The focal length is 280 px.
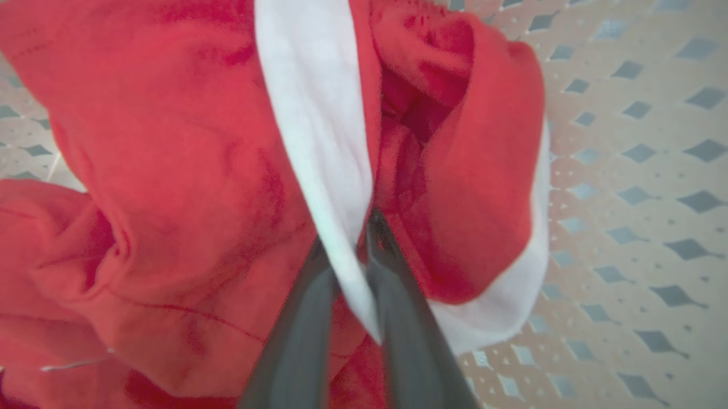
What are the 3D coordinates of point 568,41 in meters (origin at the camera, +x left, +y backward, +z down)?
(-0.062, -0.081, -0.047)

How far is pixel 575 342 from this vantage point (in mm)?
78

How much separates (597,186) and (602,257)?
0.021m

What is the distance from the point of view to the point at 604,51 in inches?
2.92

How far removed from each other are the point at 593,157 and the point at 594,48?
32mm

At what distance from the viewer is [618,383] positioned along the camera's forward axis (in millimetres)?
65

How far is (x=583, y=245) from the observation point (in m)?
0.083

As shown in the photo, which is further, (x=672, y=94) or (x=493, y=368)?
(x=493, y=368)

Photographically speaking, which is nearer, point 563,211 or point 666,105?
point 666,105

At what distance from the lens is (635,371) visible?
0.063m

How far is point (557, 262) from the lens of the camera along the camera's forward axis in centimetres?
8.8

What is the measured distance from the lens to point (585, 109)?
0.084m

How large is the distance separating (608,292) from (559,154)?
4.5 cm

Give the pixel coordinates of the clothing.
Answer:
(171, 170)

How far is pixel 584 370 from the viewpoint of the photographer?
7.3 cm

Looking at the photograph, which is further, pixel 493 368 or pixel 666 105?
pixel 493 368

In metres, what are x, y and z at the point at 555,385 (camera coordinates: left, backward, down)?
(-0.056, -0.078, 0.056)
